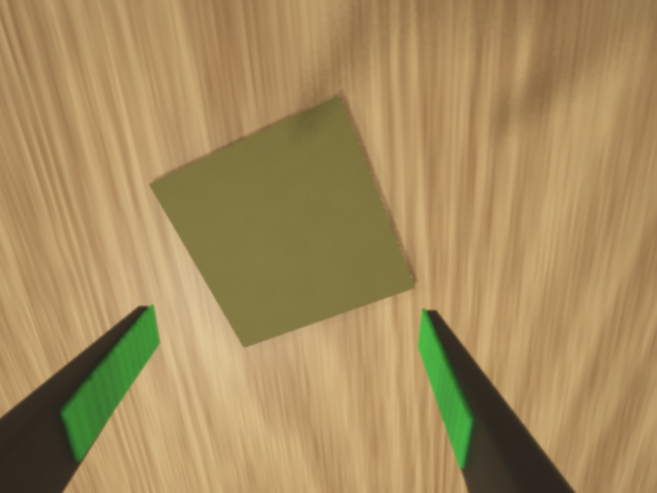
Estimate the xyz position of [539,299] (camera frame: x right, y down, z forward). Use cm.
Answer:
(10.0, 2.5, 18.9)

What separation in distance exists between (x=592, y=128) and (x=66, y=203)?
0.233 metres

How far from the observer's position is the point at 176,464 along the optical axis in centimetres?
23.9

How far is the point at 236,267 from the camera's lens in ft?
0.617

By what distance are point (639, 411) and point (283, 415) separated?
0.188m

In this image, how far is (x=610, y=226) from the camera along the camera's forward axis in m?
0.176

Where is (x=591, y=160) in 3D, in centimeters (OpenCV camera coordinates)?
(10.9, -3.6, 16.7)

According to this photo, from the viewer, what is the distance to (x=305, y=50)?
0.518ft

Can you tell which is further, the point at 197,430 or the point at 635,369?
the point at 197,430

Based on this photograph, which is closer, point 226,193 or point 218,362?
point 226,193

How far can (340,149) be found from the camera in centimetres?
16.7

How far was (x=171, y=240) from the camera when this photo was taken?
0.189m

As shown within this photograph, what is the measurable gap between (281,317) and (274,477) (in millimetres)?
113

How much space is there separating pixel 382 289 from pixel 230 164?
0.089 m

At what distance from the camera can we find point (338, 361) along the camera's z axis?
20.7 cm

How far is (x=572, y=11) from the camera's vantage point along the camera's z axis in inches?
5.87

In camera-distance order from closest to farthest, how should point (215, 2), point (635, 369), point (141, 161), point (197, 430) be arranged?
point (215, 2)
point (141, 161)
point (635, 369)
point (197, 430)
